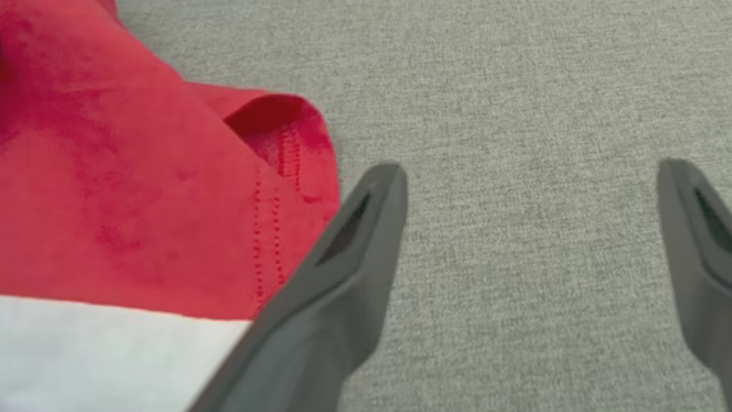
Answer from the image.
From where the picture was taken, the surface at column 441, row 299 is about 17.1 cm away.
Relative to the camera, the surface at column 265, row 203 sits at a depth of 18.6 cm.
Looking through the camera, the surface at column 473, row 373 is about 15.8 cm away.
